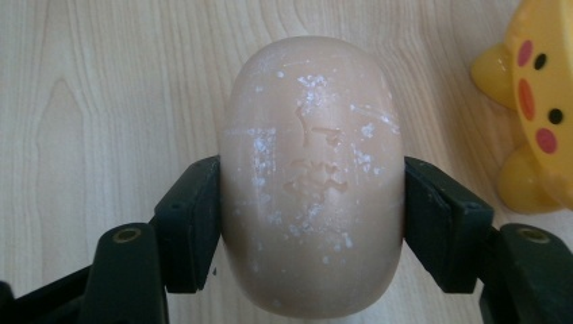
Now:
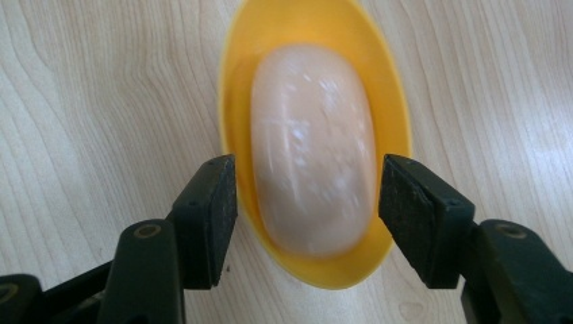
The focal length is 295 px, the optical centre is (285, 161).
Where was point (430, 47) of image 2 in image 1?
out of view
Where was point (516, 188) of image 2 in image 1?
out of view
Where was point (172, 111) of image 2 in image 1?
[425, 84]
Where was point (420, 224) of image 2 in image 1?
on the gripper
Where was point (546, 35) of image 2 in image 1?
out of view
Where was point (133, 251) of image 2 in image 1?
on the gripper
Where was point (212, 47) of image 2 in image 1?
[466, 29]
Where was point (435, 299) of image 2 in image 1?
out of view
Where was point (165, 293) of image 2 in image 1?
on the gripper
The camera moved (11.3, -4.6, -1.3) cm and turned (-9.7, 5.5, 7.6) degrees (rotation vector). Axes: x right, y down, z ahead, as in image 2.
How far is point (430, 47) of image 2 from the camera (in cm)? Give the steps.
In image 1: out of view, so can't triangulate
Depth ~ 17.9 cm
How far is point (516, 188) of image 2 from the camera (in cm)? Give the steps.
In image 1: out of view, so can't triangulate
Depth ~ 18.2 cm
